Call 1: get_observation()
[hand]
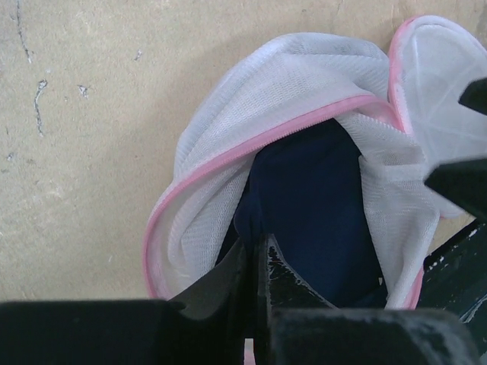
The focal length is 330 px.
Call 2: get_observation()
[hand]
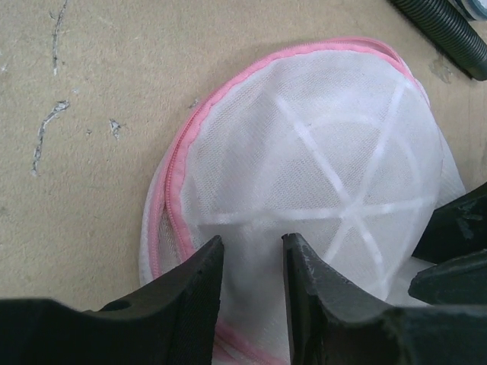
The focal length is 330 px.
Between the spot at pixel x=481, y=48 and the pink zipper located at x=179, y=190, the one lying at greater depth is the spot at pixel x=481, y=48.
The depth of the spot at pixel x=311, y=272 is 0.096 m.
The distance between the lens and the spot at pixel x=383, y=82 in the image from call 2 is 0.156 m.
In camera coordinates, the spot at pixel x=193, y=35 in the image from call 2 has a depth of 0.161 m.
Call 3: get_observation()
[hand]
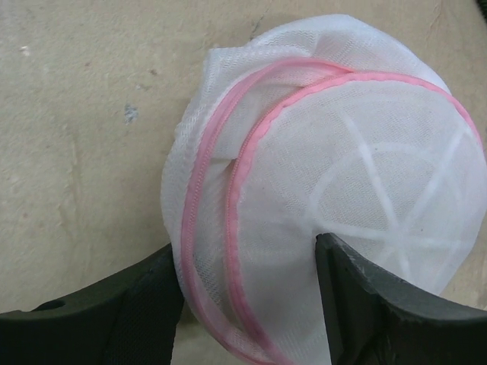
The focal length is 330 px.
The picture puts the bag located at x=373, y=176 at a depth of 0.144 m.
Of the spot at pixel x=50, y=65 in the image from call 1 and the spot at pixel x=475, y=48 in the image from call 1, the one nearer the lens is the spot at pixel x=50, y=65 in the image from call 1.
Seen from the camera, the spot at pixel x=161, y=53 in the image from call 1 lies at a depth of 0.205 m.
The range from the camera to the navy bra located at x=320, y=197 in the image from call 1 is 0.187 m.
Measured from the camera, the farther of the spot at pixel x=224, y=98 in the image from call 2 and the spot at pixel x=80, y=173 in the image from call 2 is the spot at pixel x=224, y=98 in the image from call 2.
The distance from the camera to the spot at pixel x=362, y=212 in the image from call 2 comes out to 0.147 m.
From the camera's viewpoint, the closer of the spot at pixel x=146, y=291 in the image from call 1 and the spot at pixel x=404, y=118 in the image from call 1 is the spot at pixel x=404, y=118 in the image from call 1.
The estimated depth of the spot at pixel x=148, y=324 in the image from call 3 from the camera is 0.101 m.
